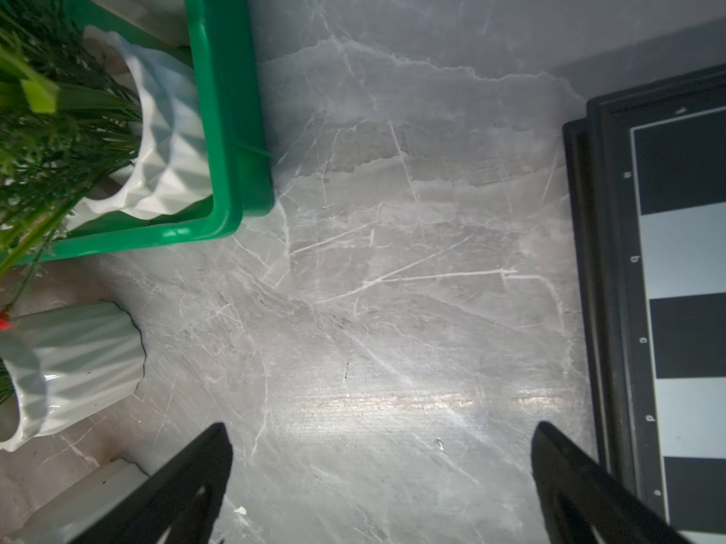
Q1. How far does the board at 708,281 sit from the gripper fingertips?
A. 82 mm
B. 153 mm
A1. B. 153 mm

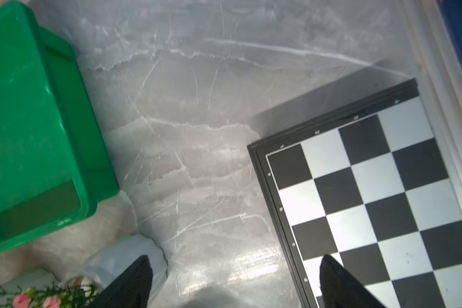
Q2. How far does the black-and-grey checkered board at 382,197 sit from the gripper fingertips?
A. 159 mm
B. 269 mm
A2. A. 159 mm

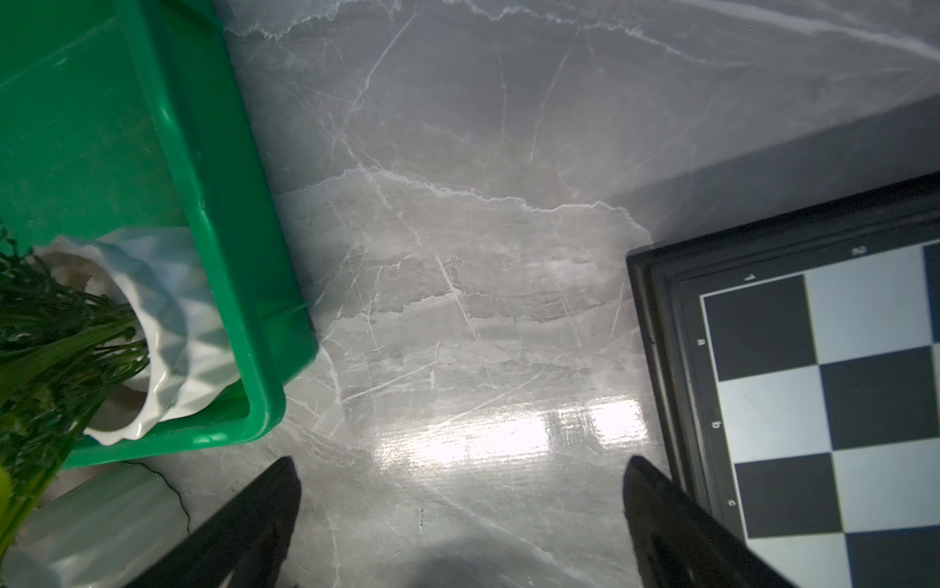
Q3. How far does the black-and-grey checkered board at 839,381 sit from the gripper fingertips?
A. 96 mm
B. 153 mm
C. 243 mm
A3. B. 153 mm

